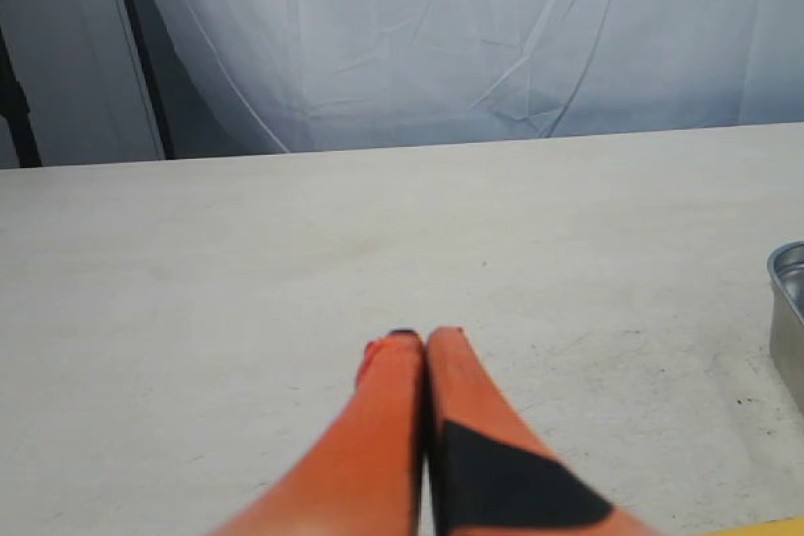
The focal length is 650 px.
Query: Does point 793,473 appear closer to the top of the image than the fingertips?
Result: No.
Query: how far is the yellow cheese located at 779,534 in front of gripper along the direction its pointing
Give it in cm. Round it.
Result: 12 cm.
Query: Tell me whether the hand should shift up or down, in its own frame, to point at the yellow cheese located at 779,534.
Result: Down.
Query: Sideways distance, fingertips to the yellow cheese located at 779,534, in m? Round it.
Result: Right 0.16 m.
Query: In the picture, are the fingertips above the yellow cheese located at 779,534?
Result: Yes.
